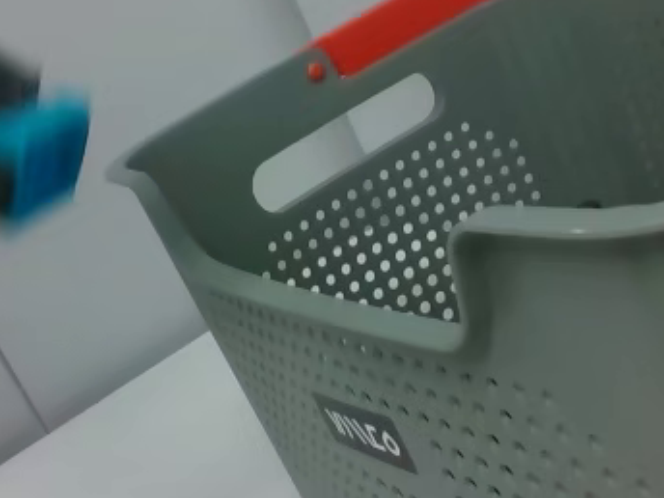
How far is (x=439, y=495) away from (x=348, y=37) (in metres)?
0.277

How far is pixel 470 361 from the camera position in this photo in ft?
0.984

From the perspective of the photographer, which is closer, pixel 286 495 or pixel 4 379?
pixel 286 495

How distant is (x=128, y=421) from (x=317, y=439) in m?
0.339

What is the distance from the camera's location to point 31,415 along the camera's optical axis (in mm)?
819

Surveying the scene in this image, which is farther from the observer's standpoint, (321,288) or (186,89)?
(186,89)

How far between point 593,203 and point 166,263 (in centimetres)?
34.3

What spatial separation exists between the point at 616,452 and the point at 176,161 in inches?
11.75

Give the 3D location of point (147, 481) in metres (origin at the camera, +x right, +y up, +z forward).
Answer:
(-0.106, -0.133, 0.666)

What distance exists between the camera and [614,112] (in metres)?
0.591

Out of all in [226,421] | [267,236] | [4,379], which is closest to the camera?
[267,236]

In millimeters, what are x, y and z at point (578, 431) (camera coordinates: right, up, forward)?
(58, -43, 283)

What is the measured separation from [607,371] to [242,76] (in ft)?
1.991

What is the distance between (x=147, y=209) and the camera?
46.3 centimetres

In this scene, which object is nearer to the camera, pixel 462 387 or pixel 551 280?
pixel 551 280

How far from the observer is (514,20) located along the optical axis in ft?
1.949

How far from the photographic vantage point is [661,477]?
0.270 meters

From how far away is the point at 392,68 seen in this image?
0.585 metres

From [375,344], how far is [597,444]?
2.94 inches

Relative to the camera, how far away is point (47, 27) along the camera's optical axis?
776mm

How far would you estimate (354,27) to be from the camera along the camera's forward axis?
0.577 metres

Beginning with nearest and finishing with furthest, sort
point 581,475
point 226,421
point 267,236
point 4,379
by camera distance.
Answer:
point 581,475 → point 267,236 → point 226,421 → point 4,379

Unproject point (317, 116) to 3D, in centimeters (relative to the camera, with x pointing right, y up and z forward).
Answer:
(-0.7, 6.5, 56.9)
